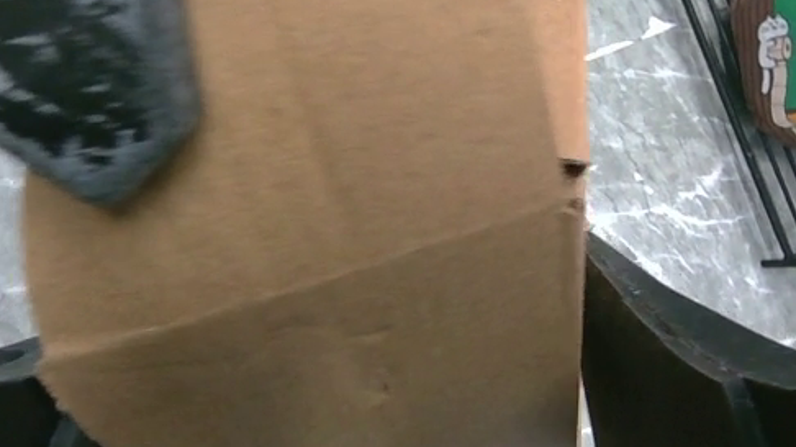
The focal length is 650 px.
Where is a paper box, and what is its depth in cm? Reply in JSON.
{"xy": [321, 333], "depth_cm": 6.9}
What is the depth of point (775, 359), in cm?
7.5
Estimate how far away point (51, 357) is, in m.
0.063
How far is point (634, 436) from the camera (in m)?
0.089
